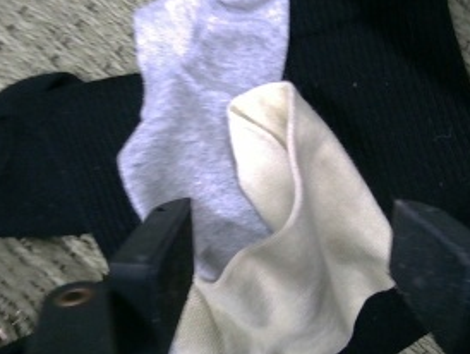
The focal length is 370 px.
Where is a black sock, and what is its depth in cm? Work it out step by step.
Location: (42, 138)
Edge pixels: (46, 236), (50, 74)
Apparent size = sqrt((50 - 46)^2 + (236 - 74)^2) = 162 px
Real size ≈ 7.4 cm
Distance = focal length * real size / apparent size = 370 * 7.4 / 162 = 16.9 cm
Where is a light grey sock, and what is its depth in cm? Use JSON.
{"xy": [211, 40], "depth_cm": 14.6}
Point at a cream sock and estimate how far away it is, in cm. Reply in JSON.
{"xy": [266, 323], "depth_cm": 13.6}
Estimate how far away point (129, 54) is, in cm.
17.7
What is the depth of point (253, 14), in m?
0.148
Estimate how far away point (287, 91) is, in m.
0.134
